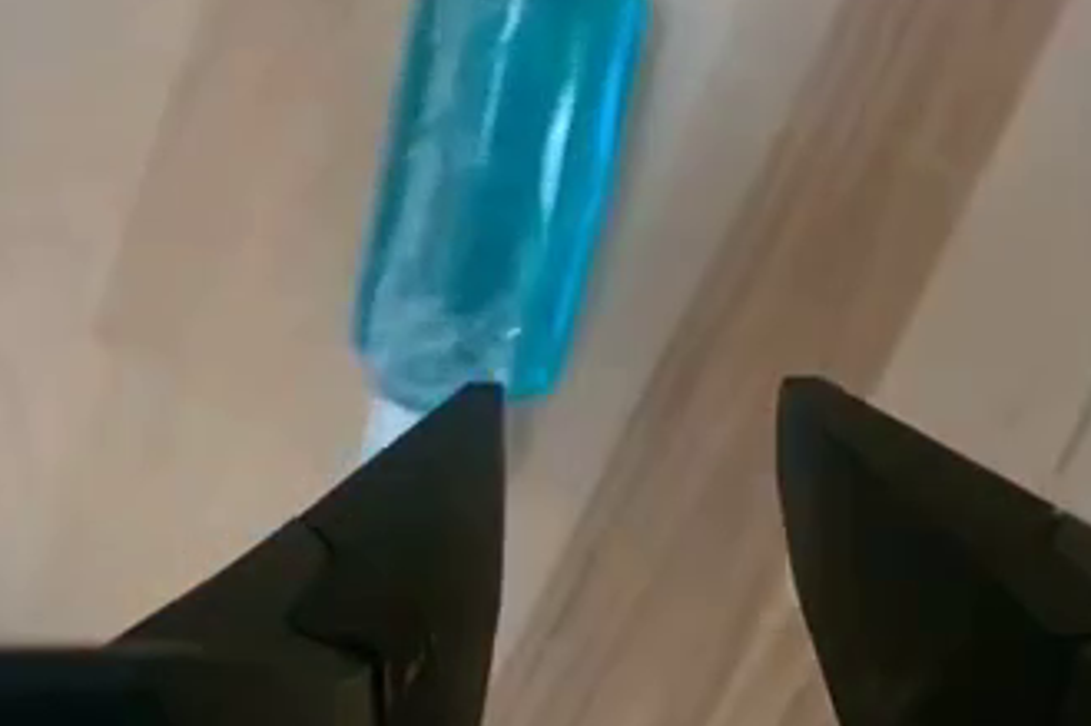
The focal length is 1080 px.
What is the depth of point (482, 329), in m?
0.17
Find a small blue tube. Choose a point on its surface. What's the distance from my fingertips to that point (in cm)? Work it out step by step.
Where the fingertips would meet: at (653, 420), depth ~ 11.0 cm
Small blue tube: at (495, 170), depth ~ 16.2 cm
Ahead = object depth - fingertip depth = 16.2 - 11.0 = 5.2 cm
Right of the fingertips ~ -1.9 cm
Down from the fingertips ~ -2.8 cm
Distance = sqrt(ahead**2 + right**2 + down**2) = sqrt(5.2**2 + (-1.9)**2 + (-2.8)**2) = 6.2 cm
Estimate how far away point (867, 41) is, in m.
0.16
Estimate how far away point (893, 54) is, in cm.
16.2
